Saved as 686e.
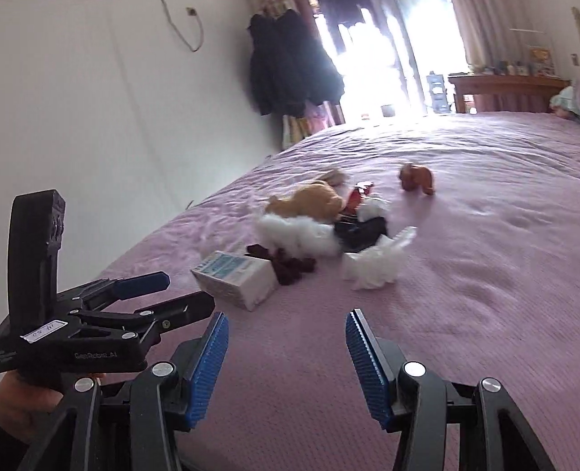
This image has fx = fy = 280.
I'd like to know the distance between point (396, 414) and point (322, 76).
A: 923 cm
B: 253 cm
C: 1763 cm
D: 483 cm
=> B: 253 cm
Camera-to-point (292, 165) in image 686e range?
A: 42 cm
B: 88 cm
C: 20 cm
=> B: 88 cm
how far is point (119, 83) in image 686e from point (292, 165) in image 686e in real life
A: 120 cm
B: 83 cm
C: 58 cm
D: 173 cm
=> A: 120 cm
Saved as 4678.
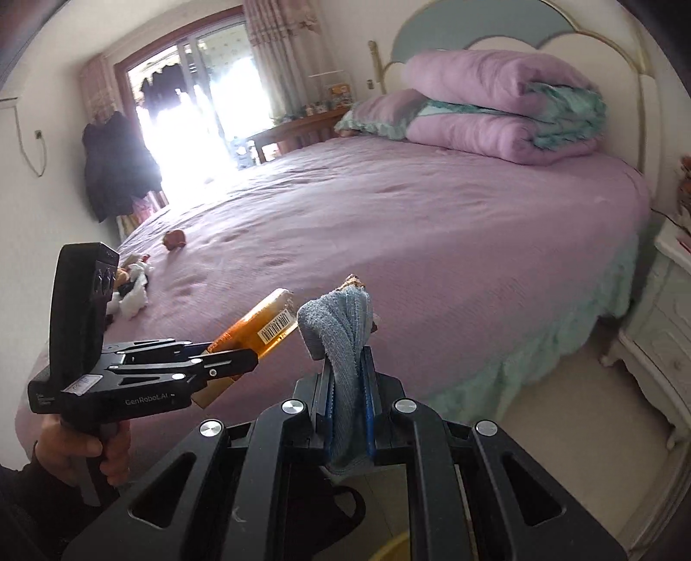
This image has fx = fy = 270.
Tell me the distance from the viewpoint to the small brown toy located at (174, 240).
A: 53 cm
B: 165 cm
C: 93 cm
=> A: 53 cm
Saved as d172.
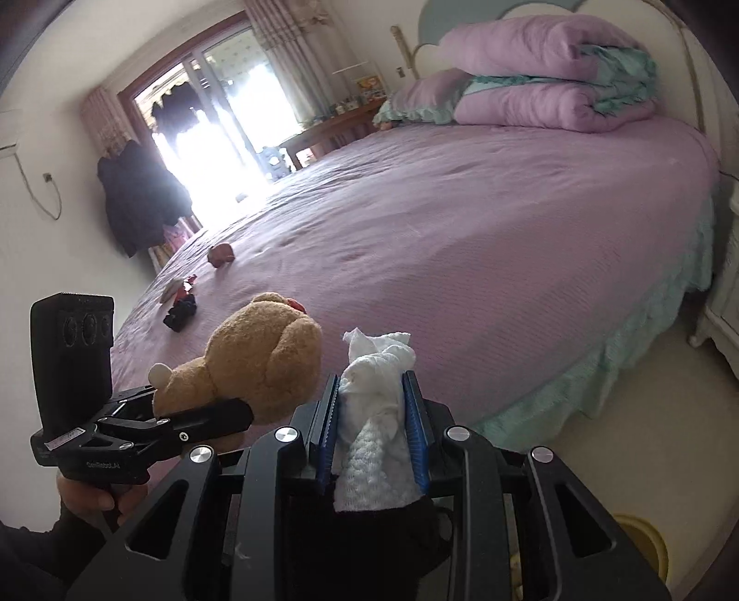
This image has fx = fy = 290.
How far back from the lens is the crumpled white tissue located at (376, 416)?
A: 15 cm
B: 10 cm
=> B: 10 cm
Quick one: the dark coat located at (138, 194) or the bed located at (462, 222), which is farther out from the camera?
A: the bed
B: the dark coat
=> B: the dark coat
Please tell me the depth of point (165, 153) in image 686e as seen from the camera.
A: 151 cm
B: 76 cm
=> A: 151 cm
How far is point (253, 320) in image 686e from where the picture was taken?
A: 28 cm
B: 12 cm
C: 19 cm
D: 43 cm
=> A: 28 cm
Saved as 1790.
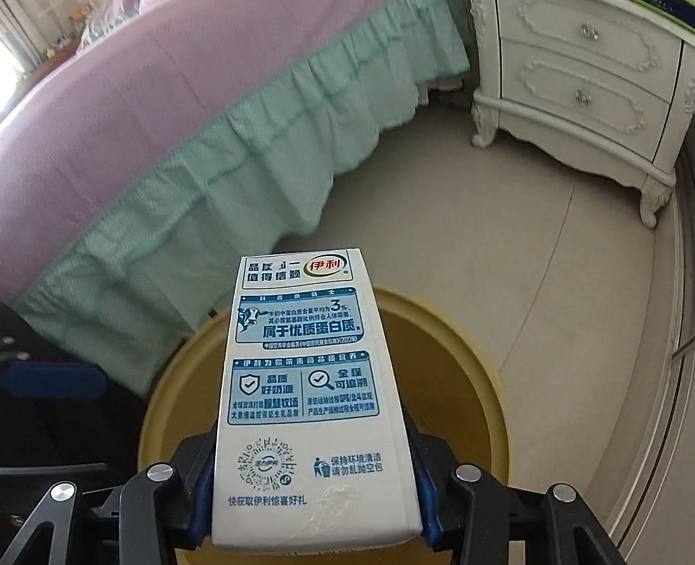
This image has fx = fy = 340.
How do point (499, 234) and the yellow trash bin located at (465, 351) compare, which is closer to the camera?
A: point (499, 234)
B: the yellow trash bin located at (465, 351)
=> B: the yellow trash bin located at (465, 351)
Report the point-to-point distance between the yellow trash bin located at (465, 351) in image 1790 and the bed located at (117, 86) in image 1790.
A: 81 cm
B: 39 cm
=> B: 39 cm
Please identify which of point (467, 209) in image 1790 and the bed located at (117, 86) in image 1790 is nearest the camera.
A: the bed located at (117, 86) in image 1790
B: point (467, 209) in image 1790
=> A: the bed located at (117, 86) in image 1790
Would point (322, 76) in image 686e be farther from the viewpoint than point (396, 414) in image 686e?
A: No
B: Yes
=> B: Yes
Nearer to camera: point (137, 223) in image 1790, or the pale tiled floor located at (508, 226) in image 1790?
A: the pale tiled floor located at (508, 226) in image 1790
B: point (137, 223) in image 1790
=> B: point (137, 223) in image 1790
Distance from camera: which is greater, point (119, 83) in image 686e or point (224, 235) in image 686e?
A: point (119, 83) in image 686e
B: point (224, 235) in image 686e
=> A: point (119, 83) in image 686e
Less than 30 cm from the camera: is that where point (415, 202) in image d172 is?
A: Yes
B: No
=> B: No
